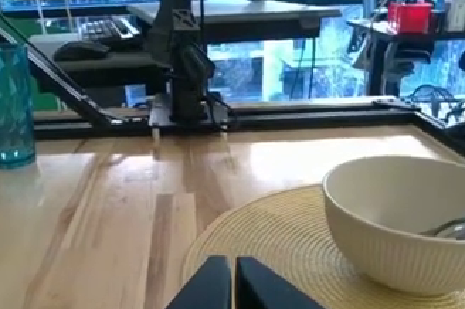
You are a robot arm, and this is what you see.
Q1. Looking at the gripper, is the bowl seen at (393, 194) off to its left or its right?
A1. right

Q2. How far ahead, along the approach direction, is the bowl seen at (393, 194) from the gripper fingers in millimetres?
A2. about 295 mm

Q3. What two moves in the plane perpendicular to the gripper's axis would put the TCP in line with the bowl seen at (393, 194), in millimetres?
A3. right 172 mm / down 90 mm

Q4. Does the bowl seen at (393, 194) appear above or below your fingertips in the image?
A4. above

